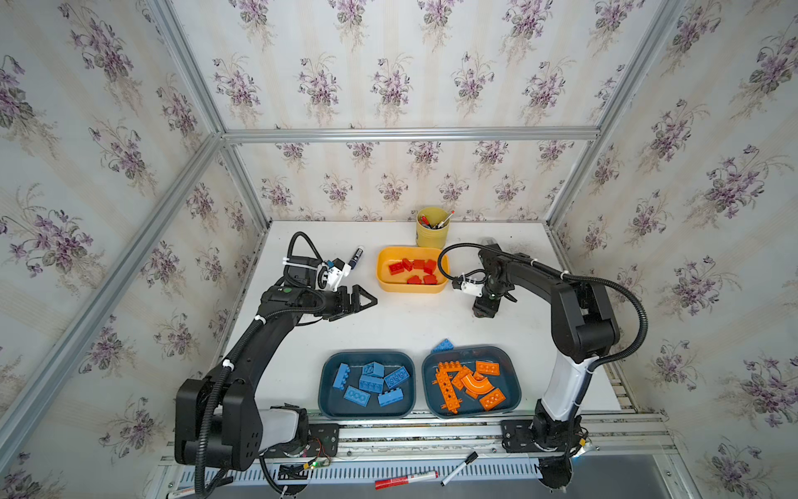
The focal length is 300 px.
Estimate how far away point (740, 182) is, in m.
0.617
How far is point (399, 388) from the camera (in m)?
0.796
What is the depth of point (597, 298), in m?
0.537
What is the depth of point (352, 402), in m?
0.788
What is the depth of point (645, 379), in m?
0.833
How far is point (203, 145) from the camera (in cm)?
88.1
